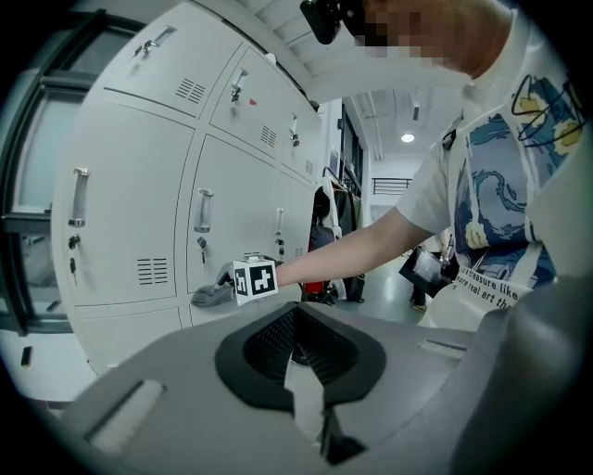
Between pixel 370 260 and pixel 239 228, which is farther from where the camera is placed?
pixel 239 228

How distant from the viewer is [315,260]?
324mm

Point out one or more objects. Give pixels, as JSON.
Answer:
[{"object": "shirt", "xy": [491, 214]}]

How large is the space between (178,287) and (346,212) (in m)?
1.529

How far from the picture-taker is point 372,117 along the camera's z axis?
359.8 cm

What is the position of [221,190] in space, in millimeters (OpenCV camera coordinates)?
(-206, -124, 347)

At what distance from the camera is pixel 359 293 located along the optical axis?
159.6 cm

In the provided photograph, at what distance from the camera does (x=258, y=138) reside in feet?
1.331

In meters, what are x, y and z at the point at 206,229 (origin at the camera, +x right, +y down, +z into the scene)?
(-0.238, -0.016, 0.330)

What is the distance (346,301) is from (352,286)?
0.227 meters

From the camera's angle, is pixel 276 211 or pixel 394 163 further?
pixel 394 163

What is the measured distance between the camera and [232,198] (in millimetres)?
378

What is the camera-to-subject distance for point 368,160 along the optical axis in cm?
522.4

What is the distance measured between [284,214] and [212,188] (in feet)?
1.006

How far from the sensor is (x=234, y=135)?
1.115ft

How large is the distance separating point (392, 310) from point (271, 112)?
218.3cm

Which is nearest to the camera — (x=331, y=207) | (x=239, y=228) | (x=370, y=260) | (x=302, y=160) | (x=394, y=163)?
(x=370, y=260)

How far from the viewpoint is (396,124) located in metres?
3.622
